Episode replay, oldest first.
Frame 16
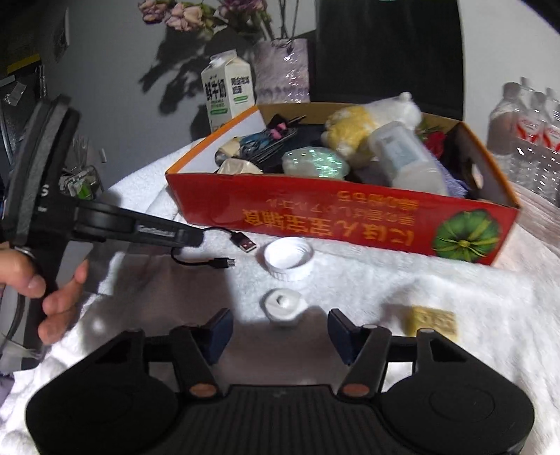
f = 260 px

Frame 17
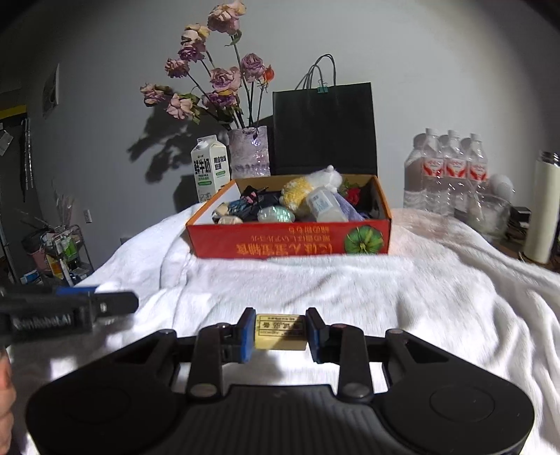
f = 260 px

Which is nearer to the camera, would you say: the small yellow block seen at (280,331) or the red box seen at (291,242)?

The small yellow block.

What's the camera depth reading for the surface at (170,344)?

7.8 cm.

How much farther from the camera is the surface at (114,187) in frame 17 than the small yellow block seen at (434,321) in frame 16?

94.7 cm.

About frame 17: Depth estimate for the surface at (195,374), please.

6.2 cm.

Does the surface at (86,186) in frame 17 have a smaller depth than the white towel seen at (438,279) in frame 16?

No.

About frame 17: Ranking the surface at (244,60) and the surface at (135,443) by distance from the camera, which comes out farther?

The surface at (244,60).

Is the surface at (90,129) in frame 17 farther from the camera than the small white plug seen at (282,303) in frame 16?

Yes.

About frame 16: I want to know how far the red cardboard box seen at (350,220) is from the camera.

20.0 cm.

